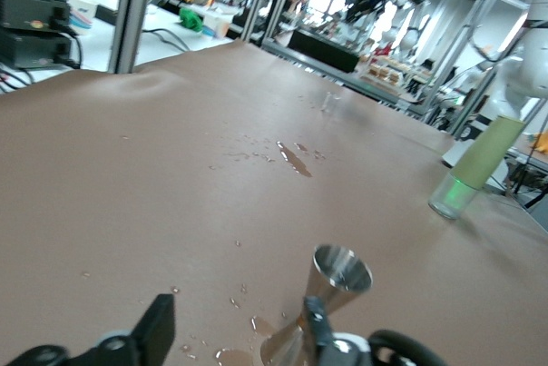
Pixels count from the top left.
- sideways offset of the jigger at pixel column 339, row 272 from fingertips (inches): 2.8 to the right
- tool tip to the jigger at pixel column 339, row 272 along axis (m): 0.101
